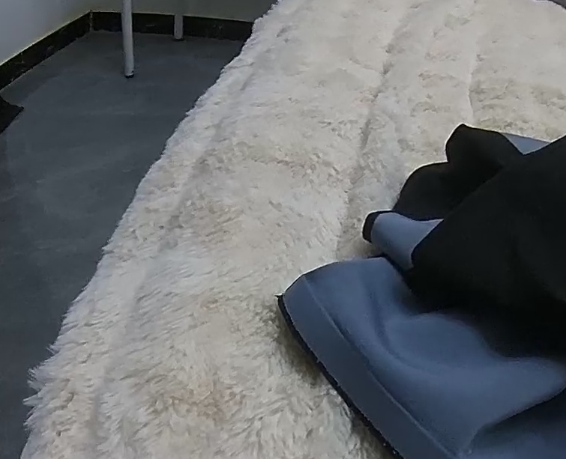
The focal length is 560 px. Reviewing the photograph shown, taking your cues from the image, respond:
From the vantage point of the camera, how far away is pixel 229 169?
37.6 centimetres

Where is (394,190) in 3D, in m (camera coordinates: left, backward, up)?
(-0.073, -0.373, 0.027)

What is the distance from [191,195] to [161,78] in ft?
4.592

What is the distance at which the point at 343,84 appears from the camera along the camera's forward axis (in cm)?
47.5

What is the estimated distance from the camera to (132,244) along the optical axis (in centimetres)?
34.8

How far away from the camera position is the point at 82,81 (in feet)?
5.406

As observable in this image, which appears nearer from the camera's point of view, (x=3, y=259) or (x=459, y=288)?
(x=459, y=288)

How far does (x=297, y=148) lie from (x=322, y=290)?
149 mm

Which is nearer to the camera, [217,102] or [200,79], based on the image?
[217,102]

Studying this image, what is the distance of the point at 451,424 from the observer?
223 mm

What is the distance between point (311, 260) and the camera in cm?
31.8

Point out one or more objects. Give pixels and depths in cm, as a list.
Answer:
- bed [235, 414]: 24.4 cm

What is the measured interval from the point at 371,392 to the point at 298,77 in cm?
31.2

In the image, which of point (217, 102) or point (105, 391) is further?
point (217, 102)

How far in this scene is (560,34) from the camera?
747 mm

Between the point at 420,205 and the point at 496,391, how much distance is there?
15.2cm

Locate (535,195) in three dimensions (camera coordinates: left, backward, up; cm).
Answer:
(-13.0, -27.5, 2.3)

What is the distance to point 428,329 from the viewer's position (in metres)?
0.263
